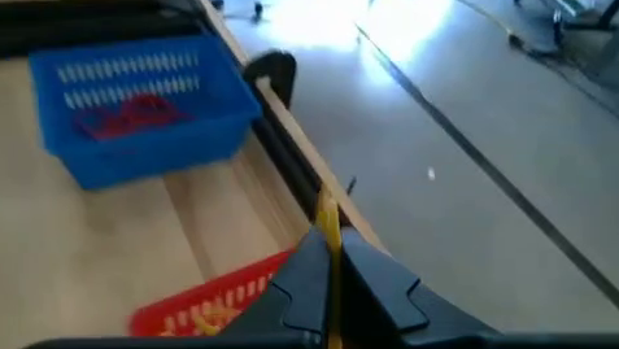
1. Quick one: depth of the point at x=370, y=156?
about 67.2 in
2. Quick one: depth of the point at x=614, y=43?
about 98.3 in
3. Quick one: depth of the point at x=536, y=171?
about 73.7 in
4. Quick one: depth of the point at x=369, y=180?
about 63.6 in
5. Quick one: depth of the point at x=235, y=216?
about 13.0 in
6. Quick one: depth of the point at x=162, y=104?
about 15.2 in
